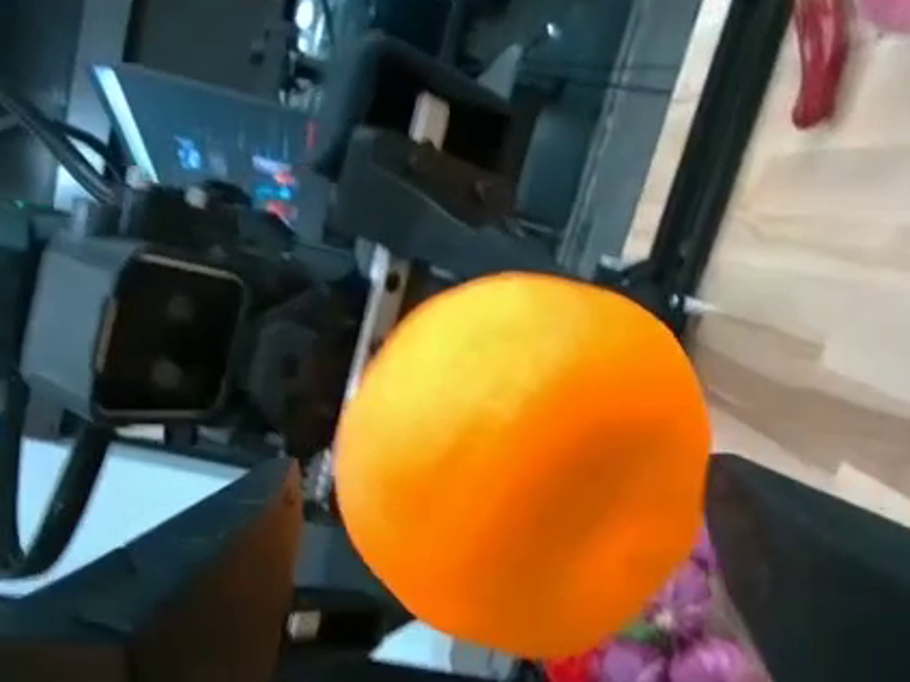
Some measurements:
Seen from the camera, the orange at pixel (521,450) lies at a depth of 12.3 cm.
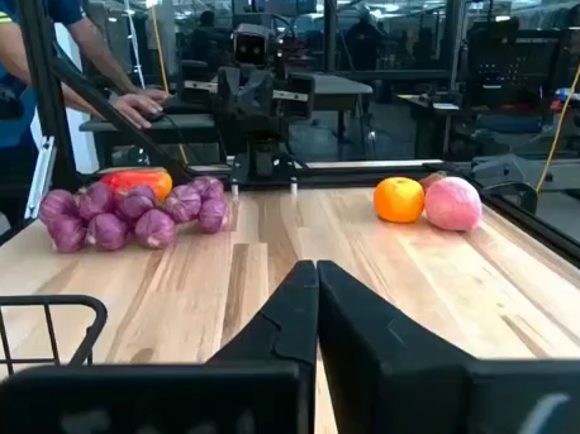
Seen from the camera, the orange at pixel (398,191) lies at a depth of 60.3 cm.
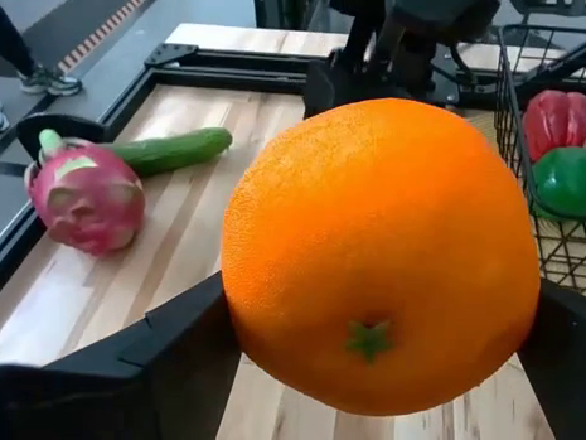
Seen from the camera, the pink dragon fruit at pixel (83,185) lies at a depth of 34.1 cm.
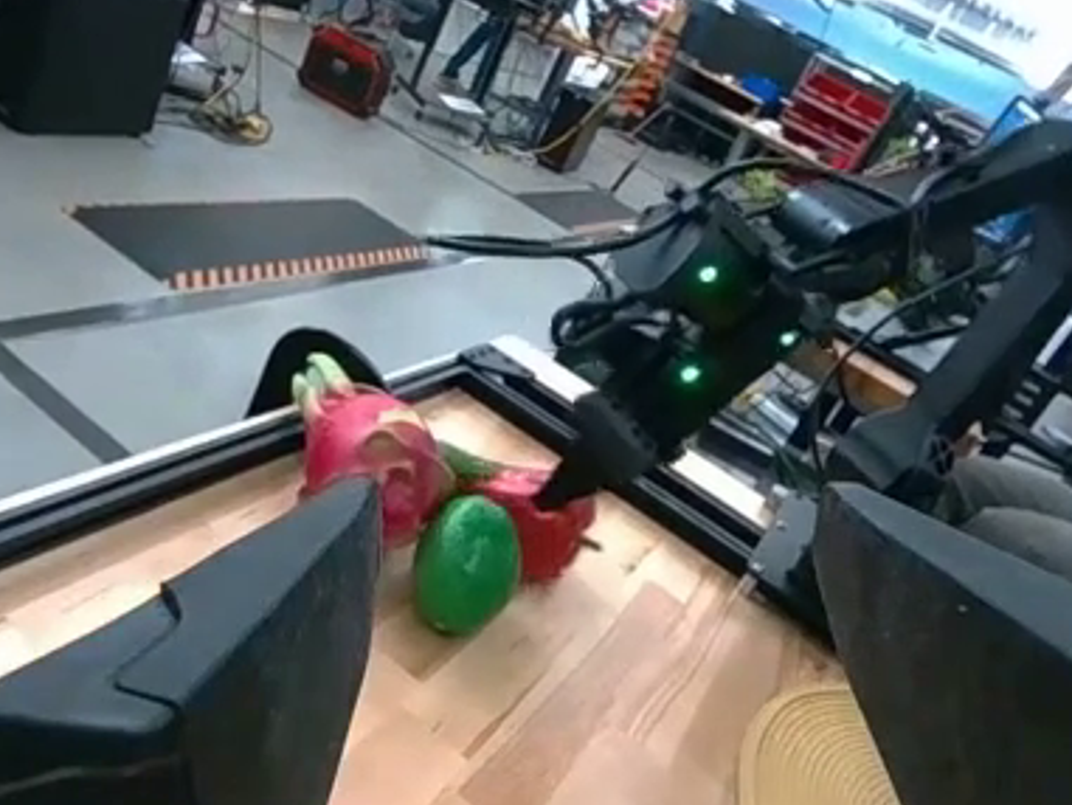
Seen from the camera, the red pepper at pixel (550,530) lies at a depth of 59.8 cm.
